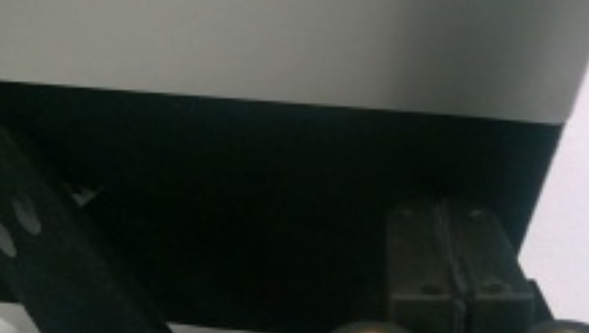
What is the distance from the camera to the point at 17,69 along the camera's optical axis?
110 millimetres

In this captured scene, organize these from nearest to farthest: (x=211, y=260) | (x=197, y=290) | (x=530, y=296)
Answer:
(x=530, y=296) < (x=211, y=260) < (x=197, y=290)

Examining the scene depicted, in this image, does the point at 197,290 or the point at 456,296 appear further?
the point at 197,290

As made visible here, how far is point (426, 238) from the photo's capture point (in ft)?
0.276

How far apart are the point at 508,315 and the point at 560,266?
0.551 feet

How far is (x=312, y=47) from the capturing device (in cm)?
7.6

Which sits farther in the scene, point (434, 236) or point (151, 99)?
point (151, 99)

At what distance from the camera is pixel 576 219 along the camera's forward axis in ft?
0.777

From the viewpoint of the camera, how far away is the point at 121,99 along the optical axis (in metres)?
0.110

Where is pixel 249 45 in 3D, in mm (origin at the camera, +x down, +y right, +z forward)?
(-16, -6, 82)

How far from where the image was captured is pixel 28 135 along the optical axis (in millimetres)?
119

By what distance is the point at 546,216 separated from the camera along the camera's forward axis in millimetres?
239

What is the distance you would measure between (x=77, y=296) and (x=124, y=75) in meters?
0.037

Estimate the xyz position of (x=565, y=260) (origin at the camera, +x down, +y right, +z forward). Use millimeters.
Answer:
(37, 107, 220)

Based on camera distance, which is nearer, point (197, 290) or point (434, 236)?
point (434, 236)

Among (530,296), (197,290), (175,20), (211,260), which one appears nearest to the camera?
(530,296)

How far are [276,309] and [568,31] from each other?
0.381 feet

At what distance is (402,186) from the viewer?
92 millimetres

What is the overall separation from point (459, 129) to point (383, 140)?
0.011 meters

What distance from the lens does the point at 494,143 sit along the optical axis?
8.1 cm

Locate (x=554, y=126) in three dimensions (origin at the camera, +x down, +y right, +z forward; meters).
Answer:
(-0.005, 0.035, 0.076)

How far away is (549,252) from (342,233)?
149 millimetres

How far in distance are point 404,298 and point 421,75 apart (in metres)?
0.029
